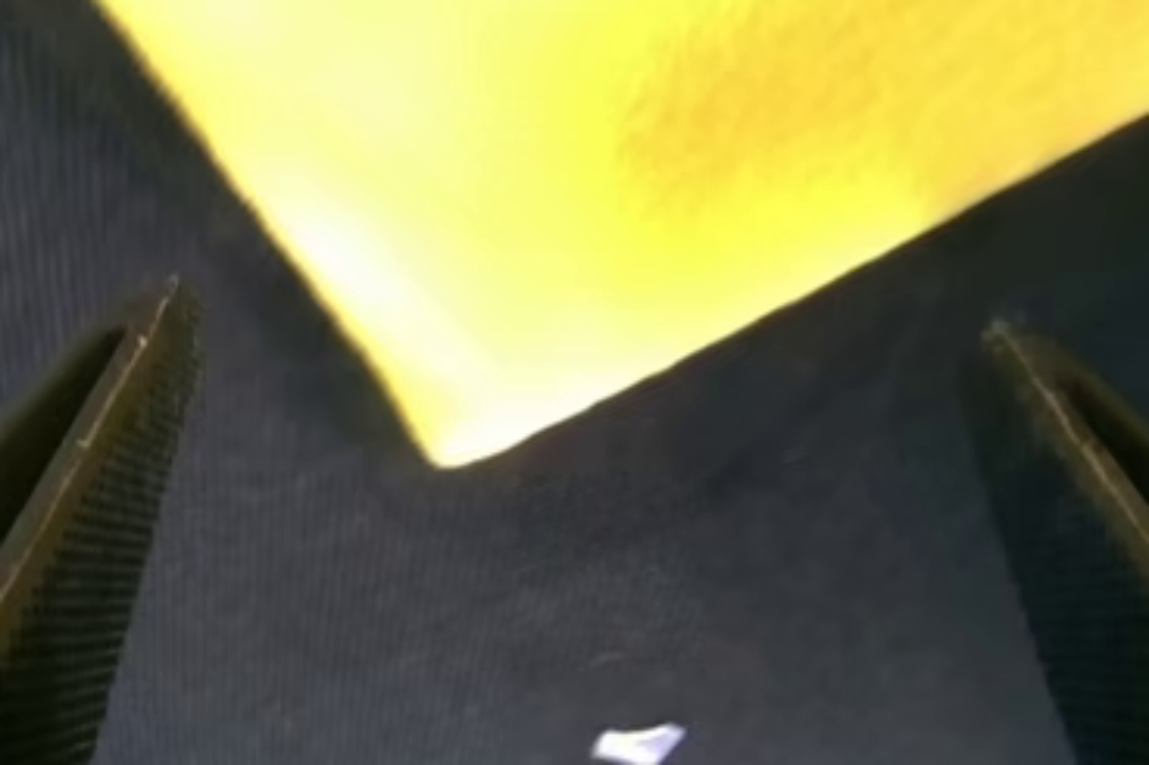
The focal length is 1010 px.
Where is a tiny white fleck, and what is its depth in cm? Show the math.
Location: (638, 747)
Edge pixels: (591, 754), (678, 745)
Apparent span = sqrt((678 - 591)**2 + (754 - 745)**2) = 87 px
Physical span ~ 1.7 cm
Depth = focal length * physical span / apparent span = 1010 * 1.7 / 87 = 19.7 cm
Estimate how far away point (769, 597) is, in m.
0.171
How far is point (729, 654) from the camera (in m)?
0.178
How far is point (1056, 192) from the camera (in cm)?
13.3
